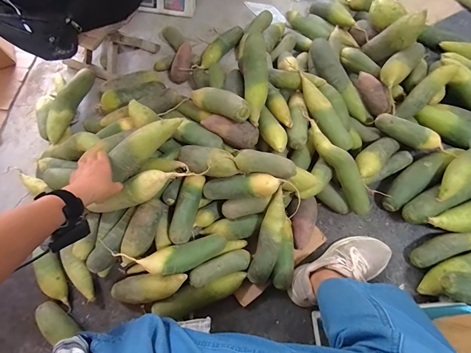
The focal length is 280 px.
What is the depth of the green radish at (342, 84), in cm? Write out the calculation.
Opposite edges: (316, 38), (365, 123)
Actual size ≈ 27.4 cm
Size in pixels = √((365 - 316)² + (123 - 38)²) = 98 px
Depth = focal length × actual size / size in pixels = 280 × 27.4 / 98 = 78.3 cm
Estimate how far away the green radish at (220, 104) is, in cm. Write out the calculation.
Opposite edges: (190, 93), (250, 113)
Actual size ≈ 14.9 cm
Size in pixels = √((250 - 190)² + (113 - 93)²) = 63 px
Depth = focal length × actual size / size in pixels = 280 × 14.9 / 63 = 66.2 cm
